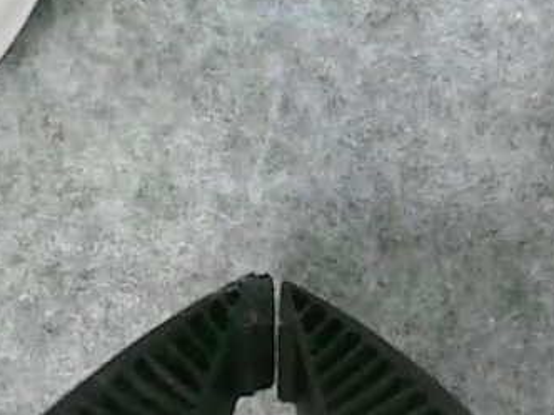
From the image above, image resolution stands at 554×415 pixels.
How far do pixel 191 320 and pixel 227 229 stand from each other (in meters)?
0.028

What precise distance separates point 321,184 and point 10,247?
6.0 centimetres

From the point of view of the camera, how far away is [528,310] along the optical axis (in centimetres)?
13.2

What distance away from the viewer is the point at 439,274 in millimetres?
135

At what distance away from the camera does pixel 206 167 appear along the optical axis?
0.466 ft

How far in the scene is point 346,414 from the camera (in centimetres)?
9.6

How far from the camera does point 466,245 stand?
135mm

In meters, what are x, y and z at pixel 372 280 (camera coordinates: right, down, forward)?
(0.017, 0.013, 0.137)

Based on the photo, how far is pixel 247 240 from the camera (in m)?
0.140

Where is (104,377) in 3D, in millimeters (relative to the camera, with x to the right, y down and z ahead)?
(-23, 22, 102)

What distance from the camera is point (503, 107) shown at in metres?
0.135

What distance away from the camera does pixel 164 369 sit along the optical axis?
104mm

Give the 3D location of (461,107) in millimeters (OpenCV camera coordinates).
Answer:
(34, -18, 136)

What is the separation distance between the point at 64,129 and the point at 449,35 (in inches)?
2.95

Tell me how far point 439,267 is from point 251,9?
0.060 meters

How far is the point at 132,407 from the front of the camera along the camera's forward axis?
96mm
